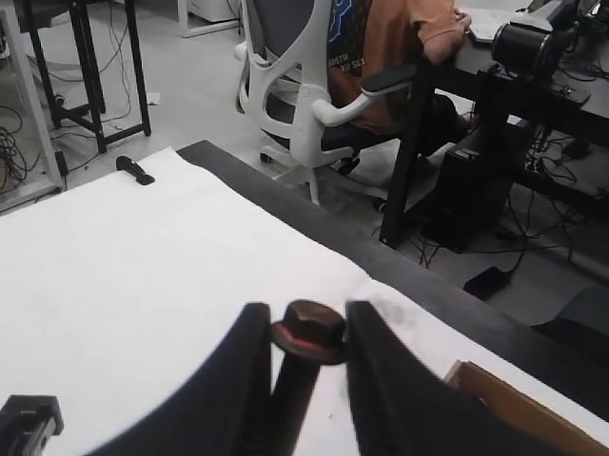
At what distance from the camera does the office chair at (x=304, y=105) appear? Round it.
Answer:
142 centimetres.
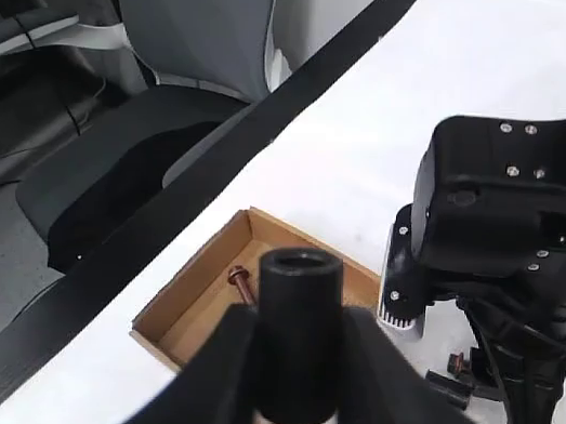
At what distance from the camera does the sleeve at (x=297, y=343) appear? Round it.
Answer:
10 centimetres.
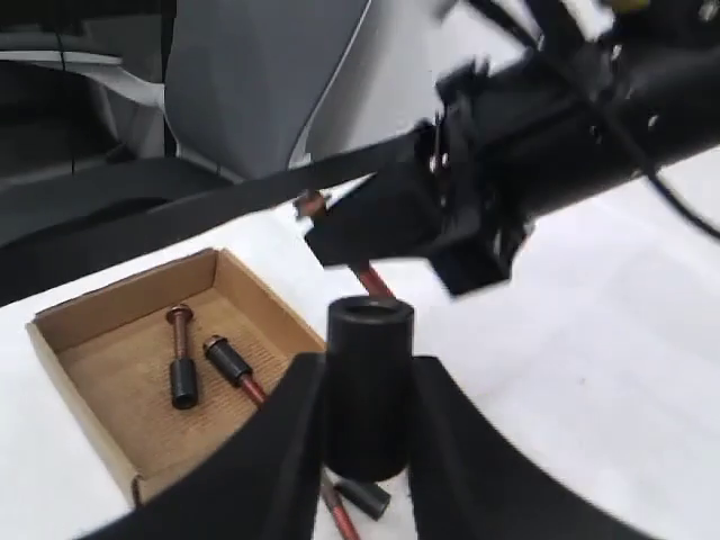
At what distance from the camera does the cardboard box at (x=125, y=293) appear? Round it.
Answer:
43 centimetres.
